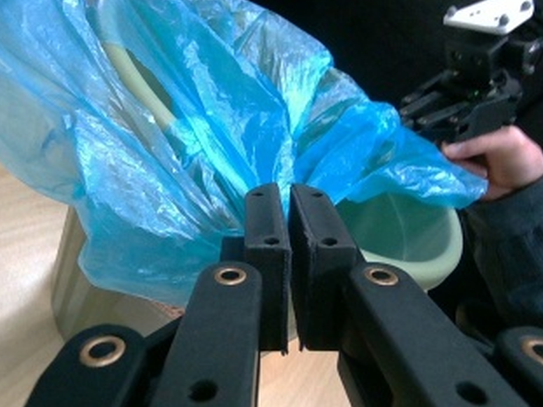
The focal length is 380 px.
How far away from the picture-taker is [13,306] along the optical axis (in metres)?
0.236

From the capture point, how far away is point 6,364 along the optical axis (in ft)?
0.703

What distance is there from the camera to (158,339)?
0.064m

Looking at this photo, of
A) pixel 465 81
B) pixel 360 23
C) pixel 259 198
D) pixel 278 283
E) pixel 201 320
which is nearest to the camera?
pixel 201 320

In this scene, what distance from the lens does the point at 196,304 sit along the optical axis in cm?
6.3

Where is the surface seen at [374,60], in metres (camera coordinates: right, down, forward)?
(0.334, -0.468, 1.259)

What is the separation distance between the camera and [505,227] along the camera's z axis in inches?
15.05

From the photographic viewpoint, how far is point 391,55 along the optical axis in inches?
48.51

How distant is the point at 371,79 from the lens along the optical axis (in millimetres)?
1277

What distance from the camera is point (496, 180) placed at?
1.210ft

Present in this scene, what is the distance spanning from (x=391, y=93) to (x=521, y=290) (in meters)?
0.973

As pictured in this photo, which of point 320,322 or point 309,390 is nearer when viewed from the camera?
point 320,322

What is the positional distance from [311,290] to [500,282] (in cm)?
40.8

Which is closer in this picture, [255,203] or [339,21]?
[255,203]

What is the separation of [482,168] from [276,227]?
33.5cm

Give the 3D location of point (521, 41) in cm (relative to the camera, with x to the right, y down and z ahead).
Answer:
(18.4, -12.0, 29.1)

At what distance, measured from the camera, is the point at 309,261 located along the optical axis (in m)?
0.079

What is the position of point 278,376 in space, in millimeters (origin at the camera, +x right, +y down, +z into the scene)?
(5, 147, 321)

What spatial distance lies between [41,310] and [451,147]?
33.5 centimetres

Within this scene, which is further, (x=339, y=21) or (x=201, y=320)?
(x=339, y=21)

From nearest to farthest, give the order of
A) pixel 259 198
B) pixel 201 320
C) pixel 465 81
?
pixel 201 320
pixel 259 198
pixel 465 81
